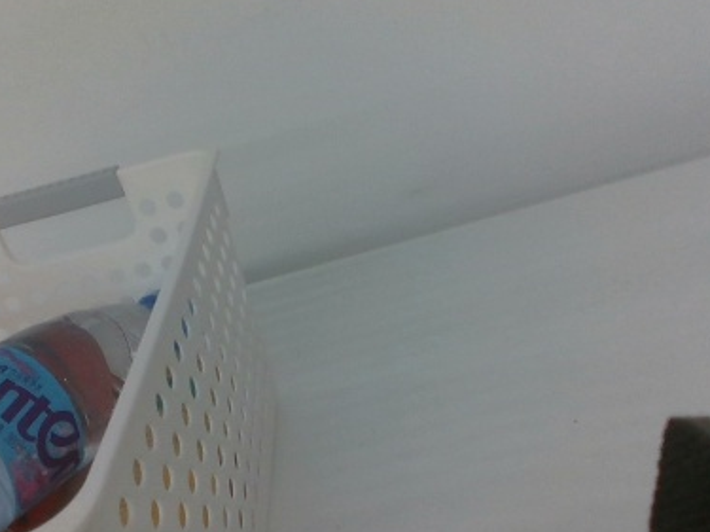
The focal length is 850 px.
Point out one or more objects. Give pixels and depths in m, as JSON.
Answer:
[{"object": "blue label", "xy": [8, 425], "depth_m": 0.321}, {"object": "dustbin", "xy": [190, 425], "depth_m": 0.292}]

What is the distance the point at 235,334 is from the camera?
38.8 centimetres

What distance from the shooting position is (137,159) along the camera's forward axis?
58.9 cm

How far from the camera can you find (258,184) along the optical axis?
611 millimetres

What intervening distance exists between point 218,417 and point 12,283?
17.6 cm

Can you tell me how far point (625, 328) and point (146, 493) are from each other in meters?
0.30

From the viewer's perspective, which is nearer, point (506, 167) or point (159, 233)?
point (159, 233)

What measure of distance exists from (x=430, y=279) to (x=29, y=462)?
0.31 metres

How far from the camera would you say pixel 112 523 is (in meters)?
0.22

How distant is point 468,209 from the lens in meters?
0.64

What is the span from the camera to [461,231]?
0.61m

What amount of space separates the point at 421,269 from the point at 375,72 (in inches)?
5.33

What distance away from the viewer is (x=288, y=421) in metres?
0.47

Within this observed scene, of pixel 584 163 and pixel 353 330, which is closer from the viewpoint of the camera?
pixel 353 330

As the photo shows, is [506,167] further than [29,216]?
Yes

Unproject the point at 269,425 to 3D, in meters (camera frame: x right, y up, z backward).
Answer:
(-0.044, -0.082, -0.437)

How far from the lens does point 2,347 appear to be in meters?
0.35

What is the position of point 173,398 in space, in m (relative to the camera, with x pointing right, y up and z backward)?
(-0.060, -0.044, -0.277)
